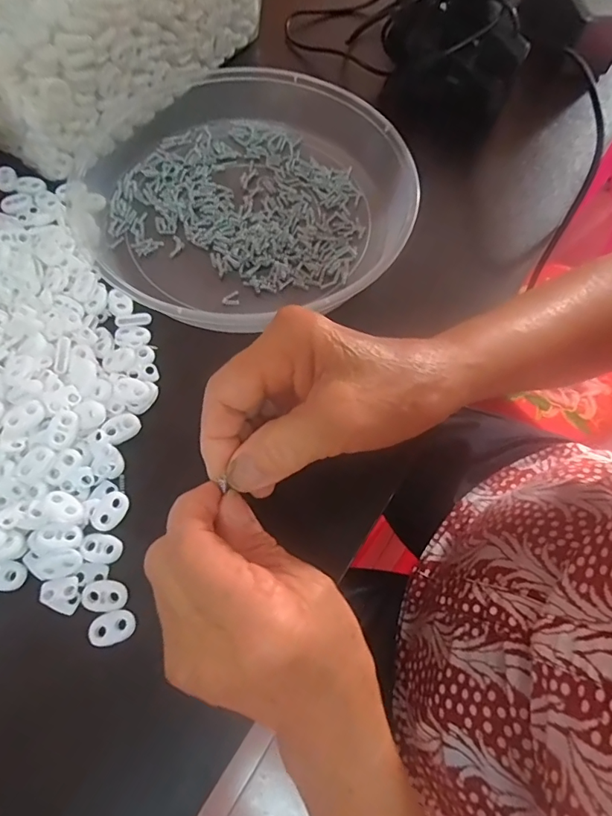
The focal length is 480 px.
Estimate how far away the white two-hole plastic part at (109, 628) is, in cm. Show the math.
Edge pixels: (88, 637), (135, 619)
Real size ≈ 2.6 cm
Size in the image = √((135 - 88)² + (637 - 619)²) = 50 px
Distance = focal length × real size / size in the image = 480 × 2.6 / 50 = 25.0 cm
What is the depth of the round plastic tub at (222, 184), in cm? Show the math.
Edge pixels: (66, 200), (420, 200)
Real size ≈ 25.7 cm
Size in the image = 420 - 66 = 354 px
Distance = focal length × real size / size in the image = 480 × 25.7 / 354 = 34.8 cm
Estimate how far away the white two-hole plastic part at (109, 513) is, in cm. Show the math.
Edge pixels: (125, 494), (95, 529)
Real size ≈ 2.6 cm
Size in the image = √((125 - 95)² + (529 - 494)²) = 46 px
Distance = focal length × real size / size in the image = 480 × 2.6 / 46 = 27.1 cm
